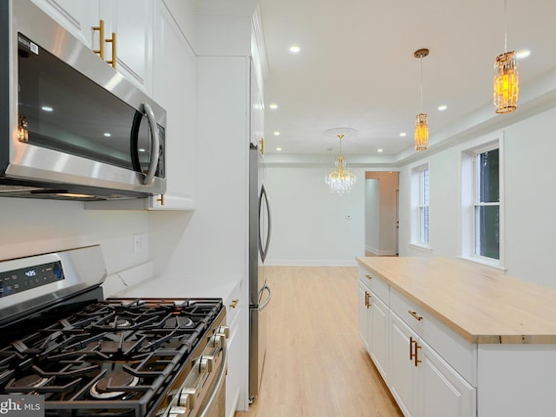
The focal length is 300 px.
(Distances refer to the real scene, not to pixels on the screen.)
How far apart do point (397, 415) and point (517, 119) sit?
3572 millimetres

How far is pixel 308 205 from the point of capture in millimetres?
7301

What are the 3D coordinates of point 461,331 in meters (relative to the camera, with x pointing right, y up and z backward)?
(0.70, -0.47, -1.13)

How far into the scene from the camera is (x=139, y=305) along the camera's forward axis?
132 centimetres

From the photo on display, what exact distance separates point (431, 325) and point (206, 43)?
6.98ft

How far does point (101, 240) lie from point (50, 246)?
11.7 inches

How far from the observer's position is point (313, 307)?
4161mm

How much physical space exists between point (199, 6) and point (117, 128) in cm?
141

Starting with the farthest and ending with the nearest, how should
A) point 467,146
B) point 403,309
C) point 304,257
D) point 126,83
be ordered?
point 304,257
point 467,146
point 403,309
point 126,83

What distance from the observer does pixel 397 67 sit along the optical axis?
111 inches

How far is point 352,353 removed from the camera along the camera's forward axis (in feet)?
9.19

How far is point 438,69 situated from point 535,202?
1864mm

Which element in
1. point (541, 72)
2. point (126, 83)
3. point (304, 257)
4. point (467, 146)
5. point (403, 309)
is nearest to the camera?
point (126, 83)

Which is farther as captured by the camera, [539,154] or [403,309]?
[539,154]

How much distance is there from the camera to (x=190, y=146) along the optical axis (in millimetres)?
1910

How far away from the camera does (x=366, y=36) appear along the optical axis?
7.68 feet

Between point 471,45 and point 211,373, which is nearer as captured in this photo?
point 211,373

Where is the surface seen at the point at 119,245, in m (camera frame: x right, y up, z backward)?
(-0.85, -0.20, -1.67)

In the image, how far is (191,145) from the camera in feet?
6.33

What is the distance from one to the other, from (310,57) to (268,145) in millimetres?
3649

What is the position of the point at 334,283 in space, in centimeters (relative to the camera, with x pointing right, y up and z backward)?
(104, -137, -550)

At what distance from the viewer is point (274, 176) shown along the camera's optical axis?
7.31 m

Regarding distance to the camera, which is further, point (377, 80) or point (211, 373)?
point (377, 80)
